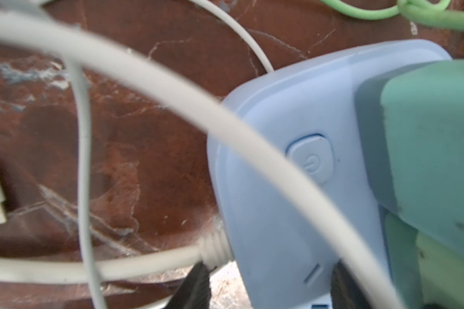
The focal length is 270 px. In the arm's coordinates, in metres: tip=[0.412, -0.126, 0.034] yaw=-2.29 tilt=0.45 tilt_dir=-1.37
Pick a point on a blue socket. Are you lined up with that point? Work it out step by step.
Blue socket: at (262, 211)
Going straight down, the gripper lands at: (268, 281)
Offset right in the picture ≈ -0.003 m
Offset up in the picture ≈ 0.026 m
Picture right, in the arm's axes = (cos(yaw), sin(yaw)) = (cos(-2.29), sin(-2.29)) = (-0.659, -0.752)
Picture up, in the arm's axes = (-sin(yaw), cos(yaw)) = (0.752, -0.659)
Move = offset right * picture right + offset up * picture up = -0.003 * (-0.659, -0.752) + 0.026 * (0.752, -0.659) = (0.022, -0.015) m
Goal = tip + move = (0.412, -0.126) + (0.022, -0.015) = (0.434, -0.141) m
Length of the move = sqrt(0.022^2 + (-0.015)^2) = 0.027 m
Lined up (within 0.02 m)? 0.027 >= 0.02, so no
